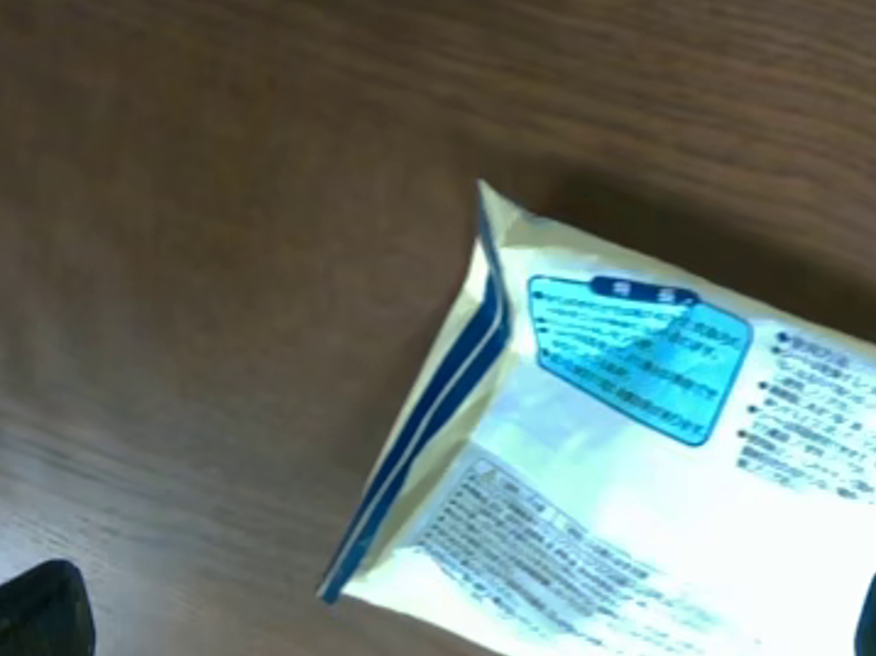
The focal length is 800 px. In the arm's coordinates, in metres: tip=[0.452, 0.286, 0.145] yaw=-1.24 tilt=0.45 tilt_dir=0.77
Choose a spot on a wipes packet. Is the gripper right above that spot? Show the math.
Wipes packet: pixel (671, 461)
Going straight down, the gripper lands at: (565, 439)
Error right in the image ≈ 0.027 m
Error up in the image ≈ -0.004 m
Image right, in the arm's axes = (cos(yaw), sin(yaw)) = (cos(-1.24), sin(-1.24)) = (0.325, -0.946)
Image up, in the arm's axes = (-sin(yaw), cos(yaw)) = (0.946, 0.325)
Move = error right · image right + error up · image up = 0.027 · (0.325, -0.946) + (-0.004) · (0.946, 0.325) = (0.005, -0.027) m
Target = tip + move = (0.452, 0.286) + (0.005, -0.027) = (0.457, 0.259) m
Distance to move = √(0.005² + (-0.027)²) = 0.027 m
Lined up (within 0.02 m)? 0.027 ≥ 0.02, so no
